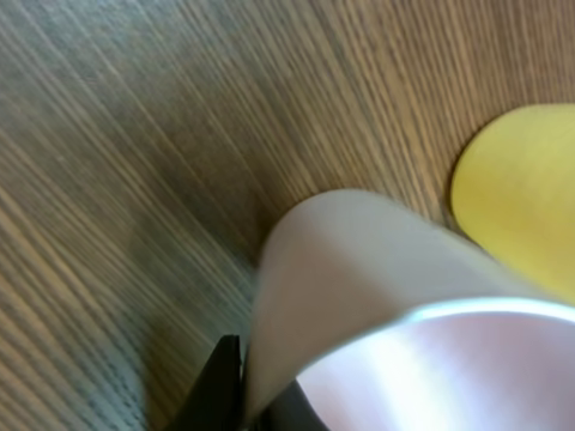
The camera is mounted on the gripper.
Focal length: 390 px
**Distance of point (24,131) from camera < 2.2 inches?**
No.

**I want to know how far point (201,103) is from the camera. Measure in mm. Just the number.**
123

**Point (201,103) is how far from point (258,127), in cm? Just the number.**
2.0

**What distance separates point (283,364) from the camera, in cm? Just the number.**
7.0

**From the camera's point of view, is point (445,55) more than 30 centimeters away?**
No.

